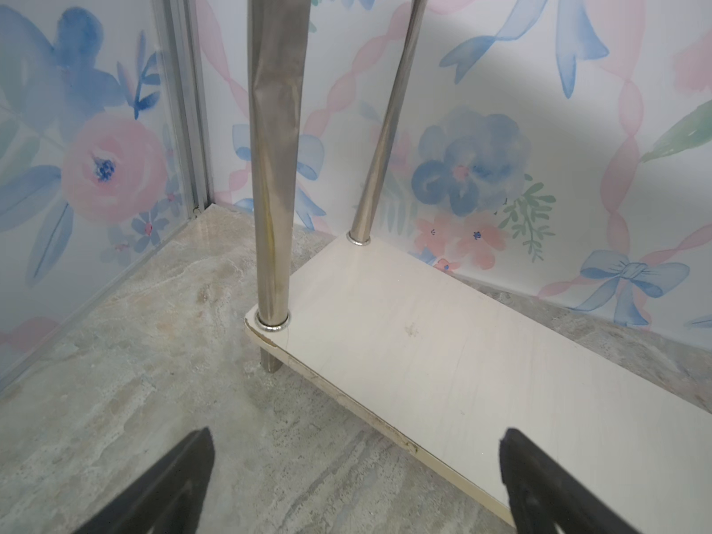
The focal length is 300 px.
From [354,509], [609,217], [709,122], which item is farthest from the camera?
[609,217]

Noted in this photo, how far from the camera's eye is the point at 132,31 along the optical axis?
1.105ft

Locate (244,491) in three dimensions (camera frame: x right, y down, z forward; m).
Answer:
(-0.084, 0.159, 0.223)

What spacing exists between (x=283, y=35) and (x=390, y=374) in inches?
8.68

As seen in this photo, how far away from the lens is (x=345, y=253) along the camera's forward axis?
1.152ft

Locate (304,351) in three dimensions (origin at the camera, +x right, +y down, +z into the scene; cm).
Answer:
(-4.3, 6.6, 24.6)

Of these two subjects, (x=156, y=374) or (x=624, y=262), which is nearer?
(x=156, y=374)

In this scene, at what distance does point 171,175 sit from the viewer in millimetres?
448

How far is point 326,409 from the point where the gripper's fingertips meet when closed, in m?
0.204

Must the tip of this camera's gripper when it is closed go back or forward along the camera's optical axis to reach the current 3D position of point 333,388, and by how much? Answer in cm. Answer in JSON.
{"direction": "forward", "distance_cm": 13.7}

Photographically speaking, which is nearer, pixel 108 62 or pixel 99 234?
pixel 108 62

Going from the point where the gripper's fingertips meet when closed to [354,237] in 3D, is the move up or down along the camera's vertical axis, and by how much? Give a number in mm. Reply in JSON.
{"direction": "up", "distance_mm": 86}

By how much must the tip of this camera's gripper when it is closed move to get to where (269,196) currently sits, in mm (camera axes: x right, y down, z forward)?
(-52, -93, 89)

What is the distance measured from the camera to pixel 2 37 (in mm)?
233

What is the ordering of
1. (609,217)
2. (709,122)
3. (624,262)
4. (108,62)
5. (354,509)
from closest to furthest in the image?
(354,509) → (108,62) → (709,122) → (609,217) → (624,262)

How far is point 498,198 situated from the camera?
0.438 meters

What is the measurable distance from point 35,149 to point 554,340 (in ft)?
1.750

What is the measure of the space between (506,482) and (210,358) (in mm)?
281

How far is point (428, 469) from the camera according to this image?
0.261m

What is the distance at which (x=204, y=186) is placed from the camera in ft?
1.601

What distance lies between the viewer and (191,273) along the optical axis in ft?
1.205

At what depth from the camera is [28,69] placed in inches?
9.95

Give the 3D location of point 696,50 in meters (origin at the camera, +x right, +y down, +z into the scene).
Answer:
(0.357, -0.212, 0.320)

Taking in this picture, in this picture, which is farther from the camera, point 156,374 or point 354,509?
point 156,374

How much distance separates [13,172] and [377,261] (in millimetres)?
341

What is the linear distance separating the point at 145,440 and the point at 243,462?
7.9 centimetres

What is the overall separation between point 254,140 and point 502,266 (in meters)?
0.451
